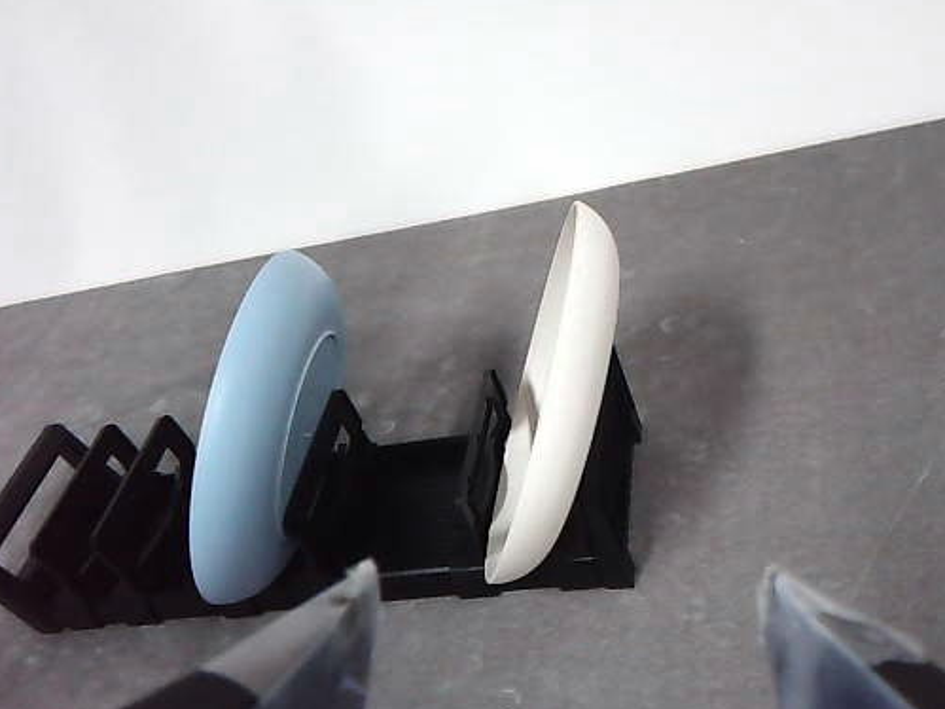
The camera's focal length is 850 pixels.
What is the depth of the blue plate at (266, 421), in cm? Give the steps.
Physical span ≈ 18.6 cm
Edge pixels: (210, 604), (313, 261)
Span in pixels = √((313 − 210)² + (604 − 261)²) = 358 px
Distance from the camera = focal length × physical span ÷ span in pixels = 850 × 18.6 ÷ 358 = 44.2 cm
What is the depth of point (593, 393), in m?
0.362
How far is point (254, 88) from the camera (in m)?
0.720
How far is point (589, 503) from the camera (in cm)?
42.2
